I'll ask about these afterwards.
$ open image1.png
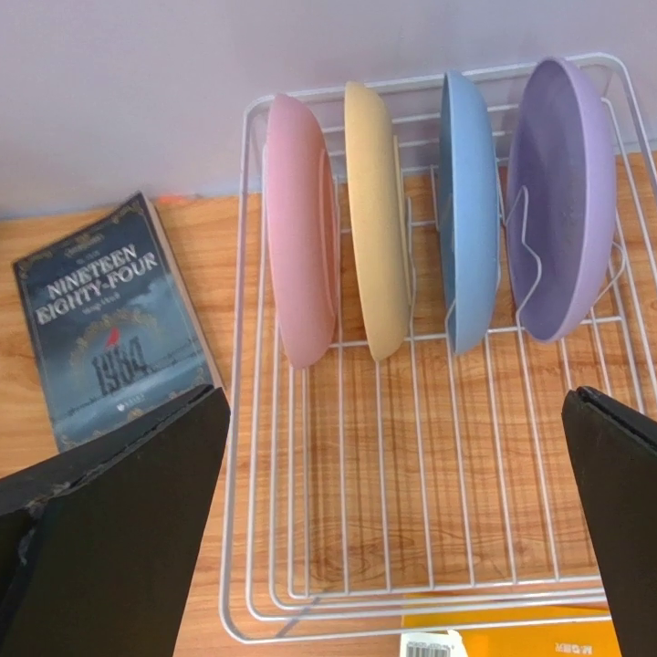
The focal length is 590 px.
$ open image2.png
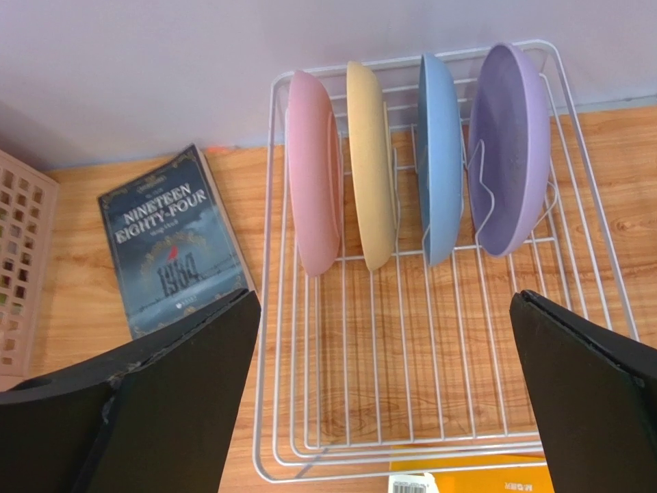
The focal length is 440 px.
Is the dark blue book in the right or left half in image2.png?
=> left
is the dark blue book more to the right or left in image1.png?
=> left
